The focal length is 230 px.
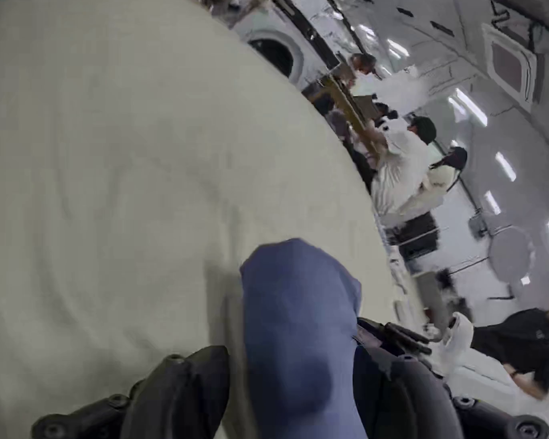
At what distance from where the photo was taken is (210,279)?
0.428 feet

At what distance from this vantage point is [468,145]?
543.5 cm

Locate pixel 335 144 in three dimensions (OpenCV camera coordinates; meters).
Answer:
(0.239, -0.303, 0.868)

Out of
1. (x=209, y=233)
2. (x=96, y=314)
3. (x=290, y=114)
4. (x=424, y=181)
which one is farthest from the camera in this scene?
(x=424, y=181)

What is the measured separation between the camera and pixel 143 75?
0.535 feet

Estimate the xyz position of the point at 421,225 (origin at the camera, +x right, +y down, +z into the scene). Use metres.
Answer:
(3.888, 0.080, 5.242)

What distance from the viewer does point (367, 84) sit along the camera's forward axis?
227.63 inches

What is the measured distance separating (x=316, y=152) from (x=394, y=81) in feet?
22.889

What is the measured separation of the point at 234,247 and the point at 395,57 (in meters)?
8.685

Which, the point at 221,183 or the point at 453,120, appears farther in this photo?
the point at 453,120

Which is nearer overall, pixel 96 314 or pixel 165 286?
pixel 96 314

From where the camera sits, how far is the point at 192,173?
0.534ft

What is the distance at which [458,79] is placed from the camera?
14.726ft

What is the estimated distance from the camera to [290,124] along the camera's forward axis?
17.94 inches

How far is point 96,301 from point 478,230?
7.537 metres

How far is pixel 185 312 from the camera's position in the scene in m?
0.106

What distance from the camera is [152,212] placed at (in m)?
0.120

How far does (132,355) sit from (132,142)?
0.412 ft

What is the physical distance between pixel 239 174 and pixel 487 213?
7.505 metres

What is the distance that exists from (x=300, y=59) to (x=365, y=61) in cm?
127.0

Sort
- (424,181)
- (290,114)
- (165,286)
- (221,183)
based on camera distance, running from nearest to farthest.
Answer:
(165,286), (221,183), (290,114), (424,181)

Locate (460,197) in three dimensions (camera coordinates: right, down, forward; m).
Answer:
(5.342, -0.799, 5.169)
